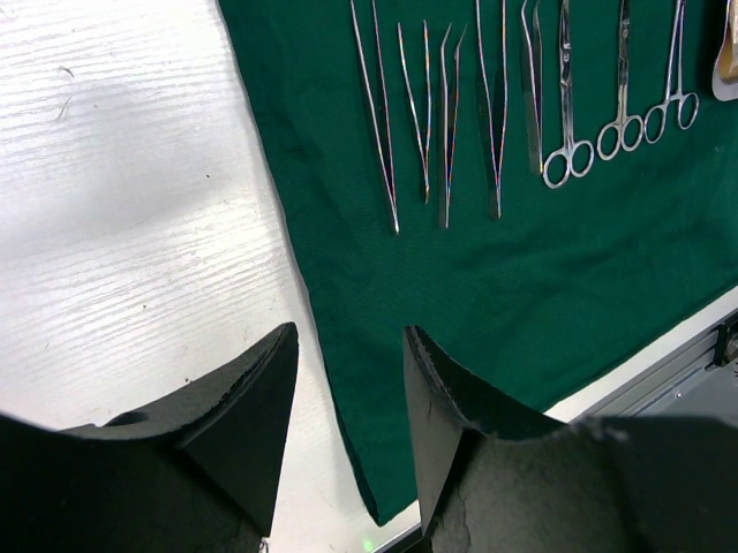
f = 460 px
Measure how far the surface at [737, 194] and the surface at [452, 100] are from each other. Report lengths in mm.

Best guess: 375 millimeters.

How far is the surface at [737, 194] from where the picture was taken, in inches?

The camera is 18.0 inches from the surface at [737, 194].

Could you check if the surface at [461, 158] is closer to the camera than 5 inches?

No.

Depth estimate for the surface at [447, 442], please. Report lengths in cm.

Roughly 7.2 centimeters from the viewpoint.

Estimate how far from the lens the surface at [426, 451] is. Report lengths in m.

It's about 0.096 meters away.

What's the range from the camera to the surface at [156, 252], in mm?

About 225 millimeters.

